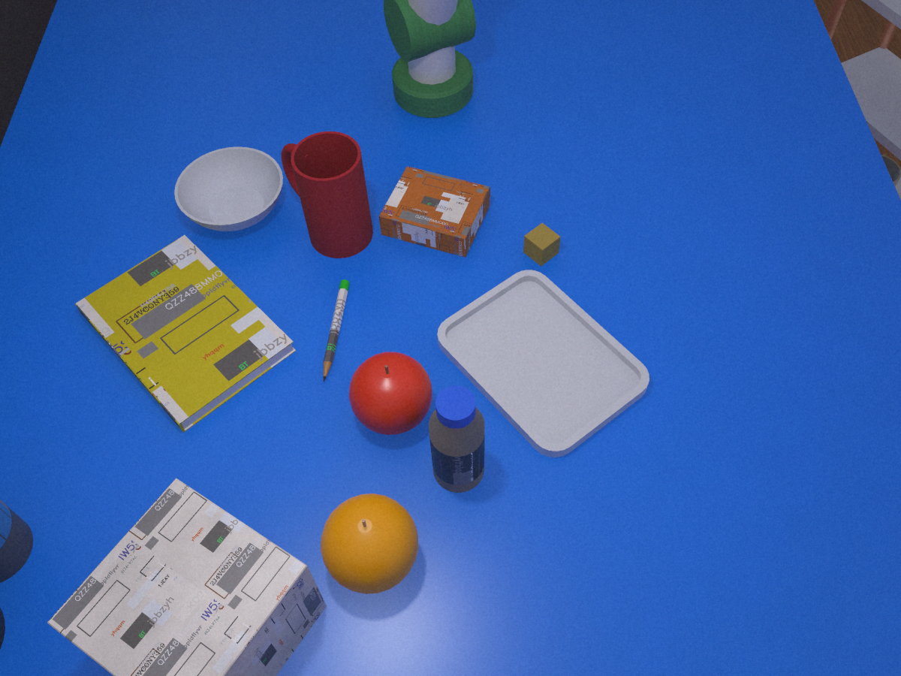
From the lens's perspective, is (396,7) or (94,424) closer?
(94,424)

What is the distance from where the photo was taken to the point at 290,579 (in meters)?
0.59

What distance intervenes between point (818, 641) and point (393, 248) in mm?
517

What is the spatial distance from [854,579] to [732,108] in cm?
54.5

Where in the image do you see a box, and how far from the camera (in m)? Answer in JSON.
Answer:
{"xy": [435, 211], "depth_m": 0.865}

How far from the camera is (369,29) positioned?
108.2 cm

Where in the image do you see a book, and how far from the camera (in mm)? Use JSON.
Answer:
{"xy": [185, 331], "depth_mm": 807}

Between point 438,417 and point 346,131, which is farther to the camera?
point 346,131

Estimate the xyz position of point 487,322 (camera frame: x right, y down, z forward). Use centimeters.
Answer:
(3.5, -1.5, 81.8)

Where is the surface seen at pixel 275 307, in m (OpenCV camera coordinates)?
(-0.171, -0.030, 0.839)

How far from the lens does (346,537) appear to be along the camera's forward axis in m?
0.63

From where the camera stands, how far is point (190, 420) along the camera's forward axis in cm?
76.3

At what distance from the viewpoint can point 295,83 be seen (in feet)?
3.37

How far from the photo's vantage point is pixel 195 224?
2.963ft

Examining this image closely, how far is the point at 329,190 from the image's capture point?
792 millimetres

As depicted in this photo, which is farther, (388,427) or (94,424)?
(94,424)

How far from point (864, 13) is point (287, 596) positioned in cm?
235.1

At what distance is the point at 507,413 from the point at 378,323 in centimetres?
16.1

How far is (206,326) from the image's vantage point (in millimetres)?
809
